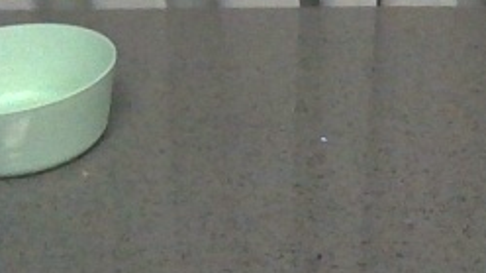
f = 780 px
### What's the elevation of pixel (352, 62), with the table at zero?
0.0 inches.

